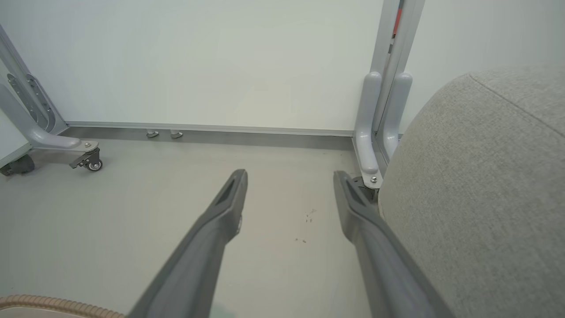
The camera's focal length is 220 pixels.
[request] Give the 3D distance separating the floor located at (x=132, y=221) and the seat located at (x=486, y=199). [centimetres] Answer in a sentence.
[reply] The floor located at (x=132, y=221) and the seat located at (x=486, y=199) are 58.3 centimetres apart.
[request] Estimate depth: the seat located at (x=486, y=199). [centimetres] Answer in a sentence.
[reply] The range from the camera to the seat located at (x=486, y=199) is 14.7 centimetres.
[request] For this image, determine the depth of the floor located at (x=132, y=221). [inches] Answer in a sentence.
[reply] In camera coordinates, the floor located at (x=132, y=221) has a depth of 18.6 inches.
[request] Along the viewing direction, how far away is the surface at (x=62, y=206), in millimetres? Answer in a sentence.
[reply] The surface at (x=62, y=206) sits 511 millimetres from the camera.
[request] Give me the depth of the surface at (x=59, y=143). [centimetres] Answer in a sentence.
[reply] Along the camera's viewing axis, the surface at (x=59, y=143) is 57.3 centimetres out.
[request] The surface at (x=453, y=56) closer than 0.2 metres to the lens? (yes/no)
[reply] No
